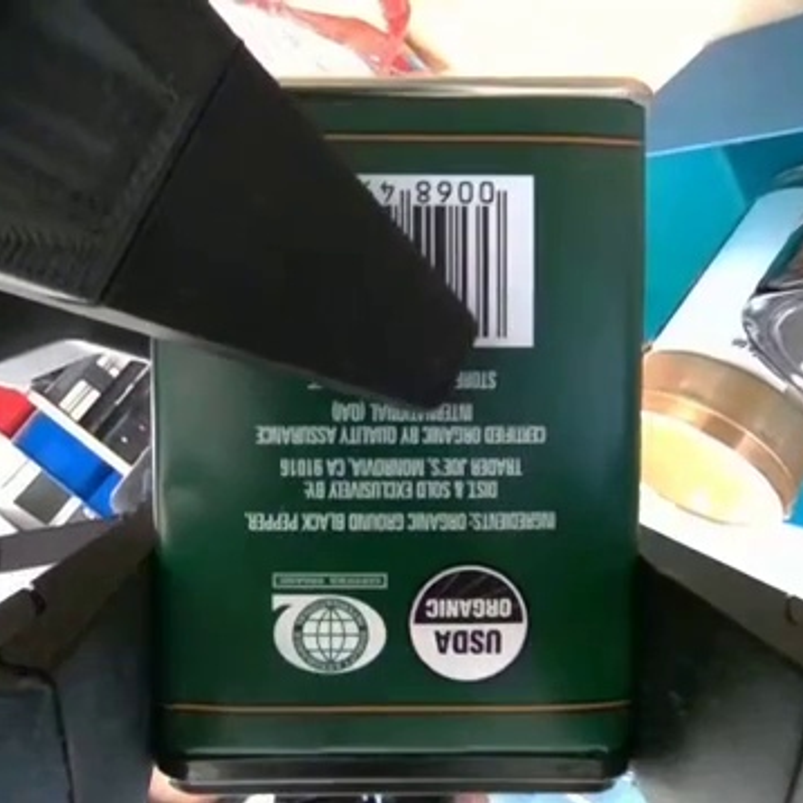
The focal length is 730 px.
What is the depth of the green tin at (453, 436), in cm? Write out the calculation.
Physical span ≈ 5.3 cm
Edges: (159, 433), (636, 439)
Apparent span = √((636 − 159)² + (439 − 433)²) = 477 px
Distance from the camera = focal length × physical span / apparent span = 730 × 5.3 / 477 = 8.1 cm
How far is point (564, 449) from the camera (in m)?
0.080
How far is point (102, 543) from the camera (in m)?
0.087
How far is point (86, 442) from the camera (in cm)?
335.8
